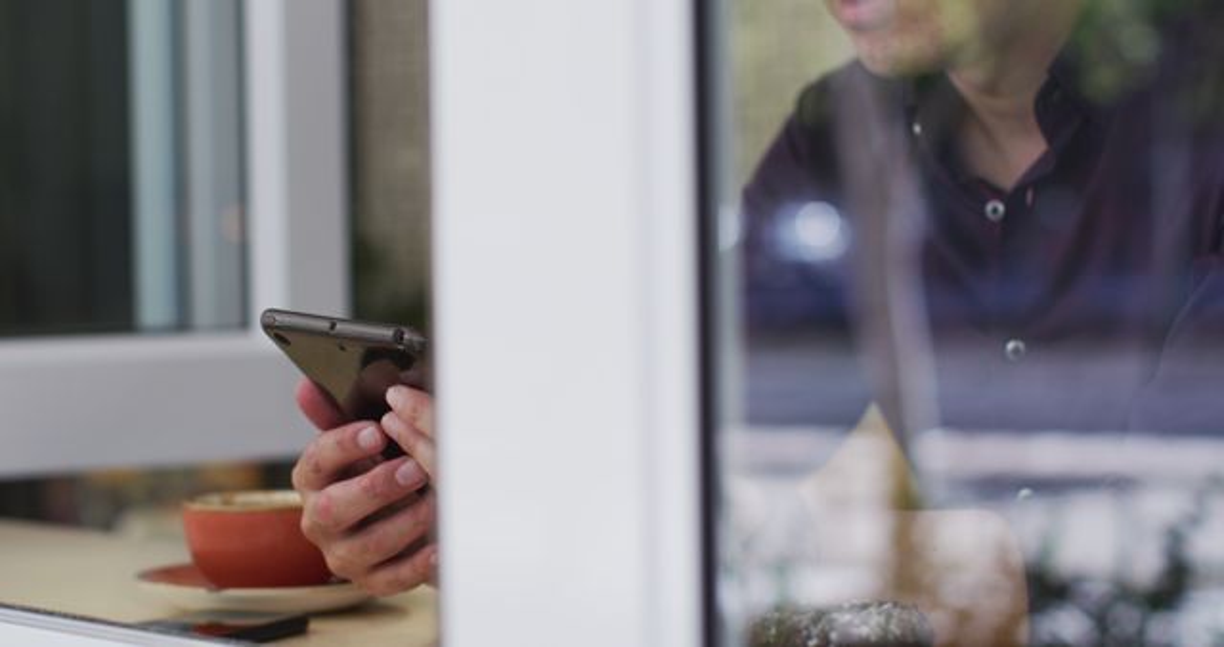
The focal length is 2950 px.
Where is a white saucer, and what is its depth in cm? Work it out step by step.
Pixel: (243, 598)
Endpoints: (136, 582), (366, 600)
Size in pixels = sqrt((366 - 136)**2 + (600 - 582)**2) = 231 px
True size ~ 13.4 cm
Depth = focal length * true size / size in pixels = 2950 * 13.4 / 231 = 171.1 cm
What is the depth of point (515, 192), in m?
1.29
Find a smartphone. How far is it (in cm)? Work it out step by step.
Pixel: (350, 356)
Endpoints: (261, 326), (427, 385)
Size in pixels = sqrt((427 - 261)**2 + (385 - 326)**2) = 176 px
True size ~ 10.0 cm
Depth = focal length * true size / size in pixels = 2950 * 10.0 / 176 = 167.6 cm
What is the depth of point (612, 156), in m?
1.26
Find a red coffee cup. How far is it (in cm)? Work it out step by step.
Pixel: (253, 540)
Endpoints: (184, 519), (326, 563)
Size in pixels = sqrt((326 - 184)**2 + (563 - 519)**2) = 149 px
True size ~ 8.8 cm
Depth = focal length * true size / size in pixels = 2950 * 8.8 / 149 = 174.2 cm
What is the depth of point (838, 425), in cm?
125.0
